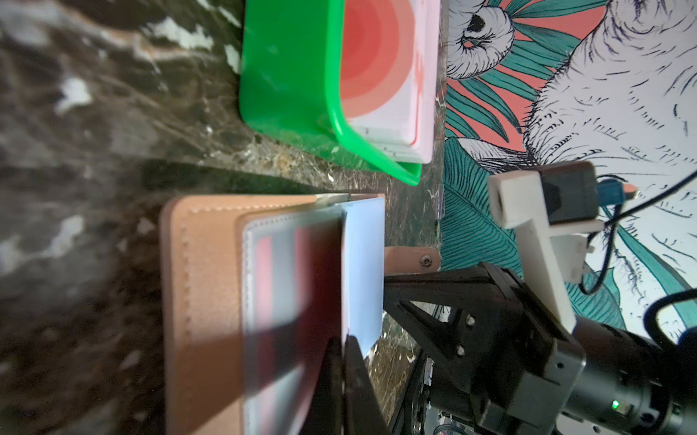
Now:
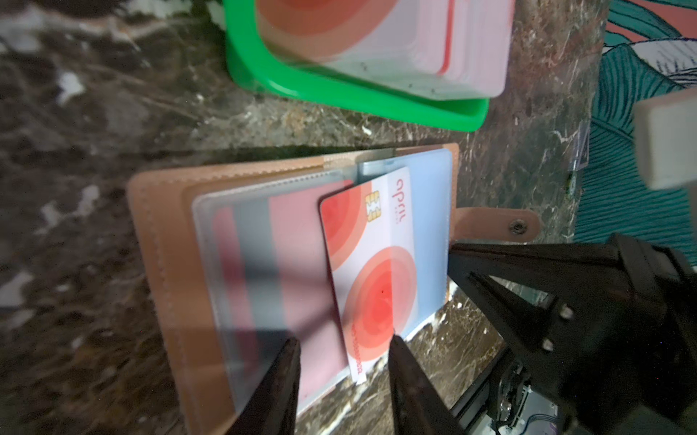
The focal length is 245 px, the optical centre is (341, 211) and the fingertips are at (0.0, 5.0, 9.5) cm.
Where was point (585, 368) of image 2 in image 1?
[485, 361]
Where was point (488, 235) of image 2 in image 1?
[405, 269]
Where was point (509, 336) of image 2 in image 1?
[431, 349]
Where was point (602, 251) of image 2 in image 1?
[479, 272]
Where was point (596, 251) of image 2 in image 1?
[476, 272]
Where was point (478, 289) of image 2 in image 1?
[405, 314]
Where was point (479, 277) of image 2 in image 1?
[405, 304]
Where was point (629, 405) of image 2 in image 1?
[518, 375]
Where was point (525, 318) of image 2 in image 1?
[439, 332]
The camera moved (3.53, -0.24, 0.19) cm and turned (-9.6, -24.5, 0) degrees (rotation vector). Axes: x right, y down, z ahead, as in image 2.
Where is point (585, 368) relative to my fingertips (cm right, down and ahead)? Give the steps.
Same point in image 1: (485, 361)
Lens distortion: small
With the camera's turn undone = (485, 361) rotated by (9.6, 24.5, 0) degrees = (656, 362)
Shift in x = 656 - 585 = 71 px
Pixels from centre = 656 - 341 = 315 px
Depth = (focal length * move right - pixels from centre * move ahead) / shift = (245 * 3.53 - 315 * 0.19) / 71 = (864.85 - 59.85) / 71 = 805 / 71 = 11.3 cm
Right of the camera ≈ 11.3 cm
Down from the camera ≈ 6.8 cm
From the fingertips = (right, down, depth) - fingertips = (11.3, 6.8, 11.3) - (0.0, 5.0, 9.5) = (11.3, 1.8, 1.8) cm
Between the fingers? no
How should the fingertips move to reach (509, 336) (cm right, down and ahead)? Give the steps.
Same point in image 1: (431, 349)
Lens distortion: small
With the camera's turn undone = (431, 349) rotated by (9.6, 24.5, 0) degrees = (566, 330)
Shift in x = 566 - 509 = 57 px
Pixels from centre = 566 - 341 = 225 px
Depth = (focal length * move right - pixels from centre * move ahead) / shift = (245 * 3.53 - 225 * 0.19) / 57 = (864.85 - 42.75) / 57 = 822.1 / 57 = 14.4 cm
Right of the camera ≈ 9.9 cm
Down from the camera ≈ 6.9 cm
From the fingertips = (right, down, depth) - fingertips = (9.9, 6.9, 14.4) - (0.0, 5.0, 9.5) = (9.9, 1.9, 4.9) cm
Between the fingers? no
